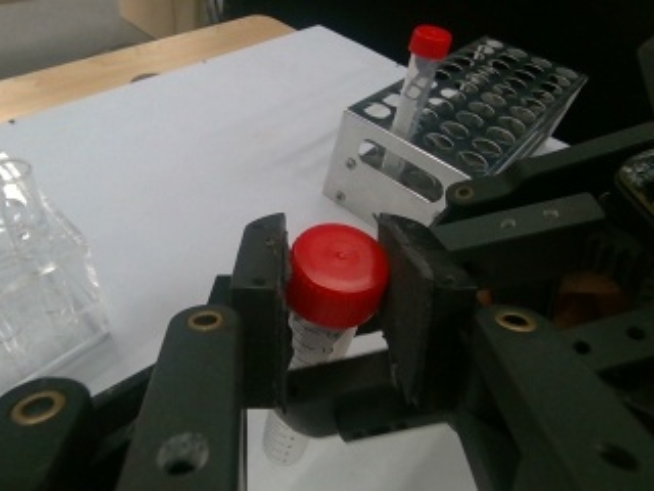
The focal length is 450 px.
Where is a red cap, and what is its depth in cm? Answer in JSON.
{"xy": [338, 281], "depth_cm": 9.0}
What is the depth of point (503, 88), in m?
0.347
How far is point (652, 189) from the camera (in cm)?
10.2
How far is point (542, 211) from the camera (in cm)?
11.3
